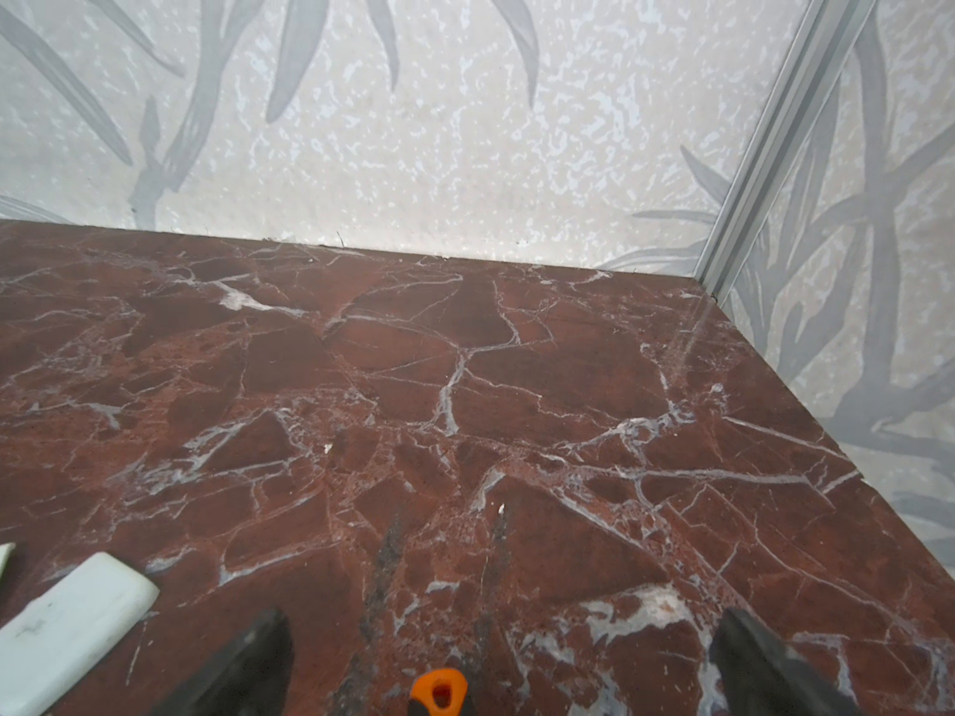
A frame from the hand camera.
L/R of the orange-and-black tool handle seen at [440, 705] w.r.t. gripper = left
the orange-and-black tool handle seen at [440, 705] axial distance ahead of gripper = 2.3 cm
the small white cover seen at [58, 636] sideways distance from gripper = 15.8 cm to the left
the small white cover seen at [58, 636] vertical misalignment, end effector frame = 6.0 cm down
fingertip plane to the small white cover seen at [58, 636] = 4.0 cm
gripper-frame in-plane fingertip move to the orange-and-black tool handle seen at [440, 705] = 1.8 cm to the left; 7.1 cm down
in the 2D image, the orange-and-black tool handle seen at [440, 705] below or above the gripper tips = below
